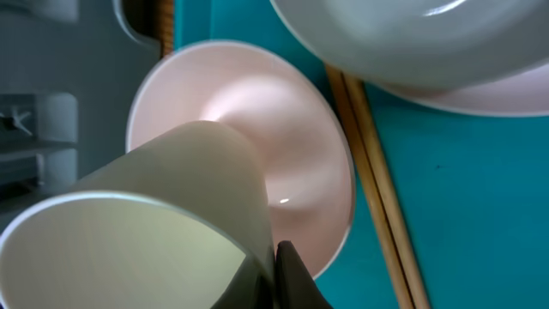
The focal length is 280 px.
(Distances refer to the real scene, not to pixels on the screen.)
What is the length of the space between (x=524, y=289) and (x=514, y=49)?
0.116 meters

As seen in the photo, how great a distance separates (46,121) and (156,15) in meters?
0.092

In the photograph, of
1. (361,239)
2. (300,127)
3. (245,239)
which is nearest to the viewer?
(245,239)

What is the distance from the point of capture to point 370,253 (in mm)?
160

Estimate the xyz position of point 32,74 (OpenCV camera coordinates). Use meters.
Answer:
(-0.111, -0.036, 0.127)

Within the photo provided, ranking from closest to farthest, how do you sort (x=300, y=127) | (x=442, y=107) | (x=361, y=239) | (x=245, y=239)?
(x=245, y=239) → (x=442, y=107) → (x=300, y=127) → (x=361, y=239)

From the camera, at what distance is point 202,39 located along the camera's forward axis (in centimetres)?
16.8

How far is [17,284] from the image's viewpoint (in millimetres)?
76

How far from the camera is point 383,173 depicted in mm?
142

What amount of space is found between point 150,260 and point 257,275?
0.060 metres

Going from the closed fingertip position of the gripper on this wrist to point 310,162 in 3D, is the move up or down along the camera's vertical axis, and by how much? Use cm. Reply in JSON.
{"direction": "up", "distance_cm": 3.0}

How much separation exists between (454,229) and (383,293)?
5.5cm

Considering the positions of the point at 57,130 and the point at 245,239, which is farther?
the point at 57,130

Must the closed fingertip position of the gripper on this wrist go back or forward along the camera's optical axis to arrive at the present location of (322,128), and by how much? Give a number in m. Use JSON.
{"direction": "forward", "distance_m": 0.034}

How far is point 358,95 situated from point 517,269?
0.114 m

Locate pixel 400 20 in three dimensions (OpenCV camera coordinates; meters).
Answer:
(0.057, -0.059, 0.123)

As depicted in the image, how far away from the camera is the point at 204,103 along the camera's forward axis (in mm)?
151

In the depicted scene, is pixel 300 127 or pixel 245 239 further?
pixel 300 127

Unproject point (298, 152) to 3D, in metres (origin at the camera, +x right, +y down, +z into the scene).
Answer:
(0.013, 0.000, 0.142)

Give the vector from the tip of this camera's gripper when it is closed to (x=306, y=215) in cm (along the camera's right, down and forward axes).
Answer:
(1.8, -0.3, 4.9)

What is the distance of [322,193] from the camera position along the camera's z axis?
139 millimetres

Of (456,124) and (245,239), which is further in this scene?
(456,124)

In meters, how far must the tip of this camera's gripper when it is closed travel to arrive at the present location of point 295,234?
0.050

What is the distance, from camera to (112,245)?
0.098 meters

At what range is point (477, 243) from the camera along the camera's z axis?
13.8cm

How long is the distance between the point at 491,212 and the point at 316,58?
114mm

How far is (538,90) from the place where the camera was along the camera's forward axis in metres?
0.105
